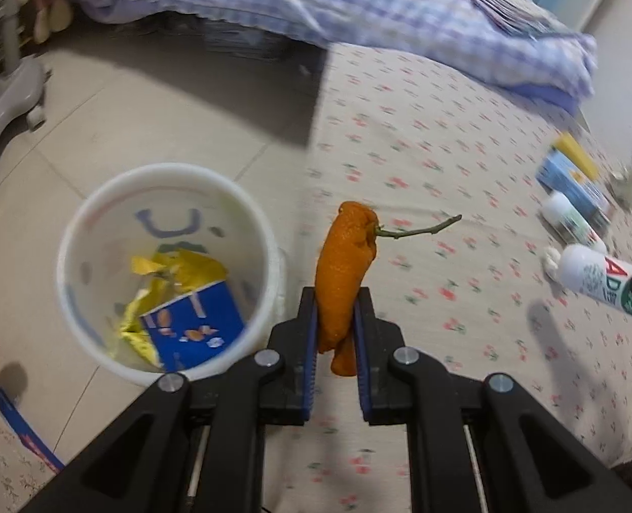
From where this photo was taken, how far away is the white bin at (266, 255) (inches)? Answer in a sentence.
The distance between the lens and the white bin at (266, 255) is 9.4 in.

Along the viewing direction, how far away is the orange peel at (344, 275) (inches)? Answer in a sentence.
The z-distance from the camera to the orange peel at (344, 275) is 4.3 in.

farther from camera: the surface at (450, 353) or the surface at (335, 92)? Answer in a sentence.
In this photo, of the surface at (450, 353) and the surface at (335, 92), the more distant one is the surface at (335, 92).

